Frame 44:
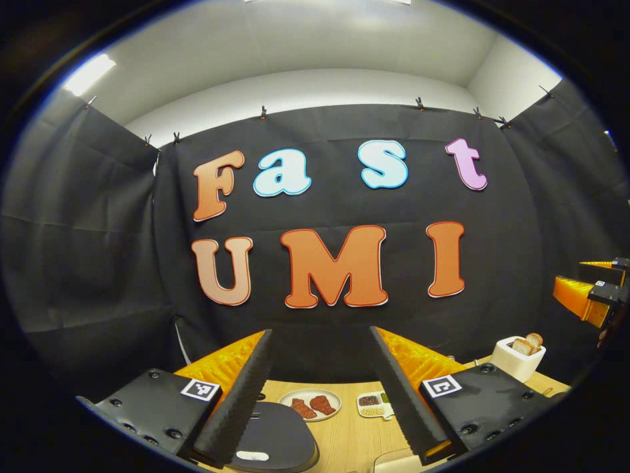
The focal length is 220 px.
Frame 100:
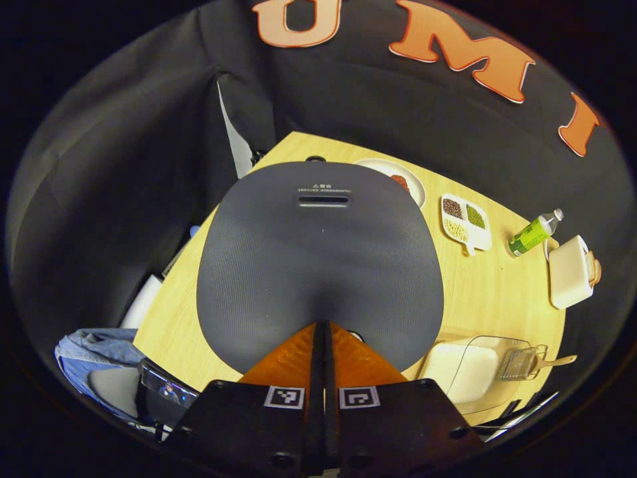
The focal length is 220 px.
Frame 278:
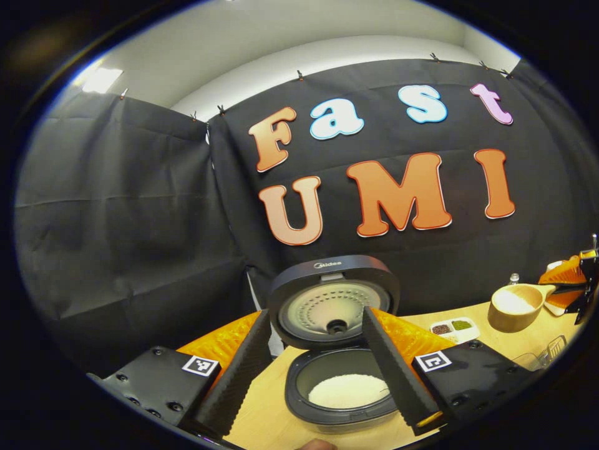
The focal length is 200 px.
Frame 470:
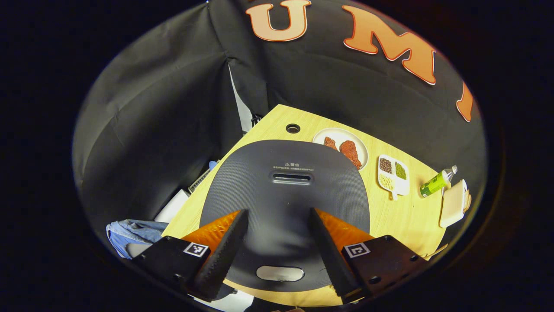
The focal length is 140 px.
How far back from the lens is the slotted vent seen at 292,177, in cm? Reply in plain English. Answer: The estimated depth of the slotted vent seen at 292,177 from the camera is 17.9 centimeters.
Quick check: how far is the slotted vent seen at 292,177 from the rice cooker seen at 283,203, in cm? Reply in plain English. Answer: The segment joining the slotted vent seen at 292,177 and the rice cooker seen at 283,203 has a length of 4.2 centimeters.
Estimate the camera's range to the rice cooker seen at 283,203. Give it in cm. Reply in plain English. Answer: The camera sees the rice cooker seen at 283,203 at a depth of 15.6 centimeters.
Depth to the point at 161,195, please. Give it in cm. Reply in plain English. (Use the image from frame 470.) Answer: The point at 161,195 sits 60.2 centimeters from the camera.
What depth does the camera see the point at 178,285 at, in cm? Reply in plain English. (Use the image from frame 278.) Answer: The distance between the lens and the point at 178,285 is 63.9 centimeters.
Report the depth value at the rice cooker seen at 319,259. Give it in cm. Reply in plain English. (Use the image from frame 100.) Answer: The rice cooker seen at 319,259 is at a depth of 17.8 centimeters.
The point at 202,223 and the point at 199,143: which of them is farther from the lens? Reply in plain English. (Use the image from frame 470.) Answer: Measured from the camera, the farther of the point at 202,223 and the point at 199,143 is the point at 199,143.
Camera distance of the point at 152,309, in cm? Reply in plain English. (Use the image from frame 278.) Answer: The point at 152,309 appears at a camera distance of 49.2 centimeters.
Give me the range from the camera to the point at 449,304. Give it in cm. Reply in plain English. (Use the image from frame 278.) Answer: The distance between the camera and the point at 449,304 comes out to 57.4 centimeters.
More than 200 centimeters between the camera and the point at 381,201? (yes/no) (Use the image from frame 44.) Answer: no
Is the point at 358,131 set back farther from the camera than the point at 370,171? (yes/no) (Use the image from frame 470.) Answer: yes
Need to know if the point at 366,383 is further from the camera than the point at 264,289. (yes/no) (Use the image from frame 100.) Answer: no
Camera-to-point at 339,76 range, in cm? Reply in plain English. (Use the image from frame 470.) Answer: From where the picture was taken, the point at 339,76 is about 39.5 centimeters away.
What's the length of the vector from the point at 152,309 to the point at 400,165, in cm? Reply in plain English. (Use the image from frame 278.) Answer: The actual distance between the point at 152,309 and the point at 400,165 is close to 105.5 centimeters.
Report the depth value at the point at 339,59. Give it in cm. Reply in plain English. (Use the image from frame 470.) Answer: The z-distance from the camera to the point at 339,59 is 33.4 centimeters.
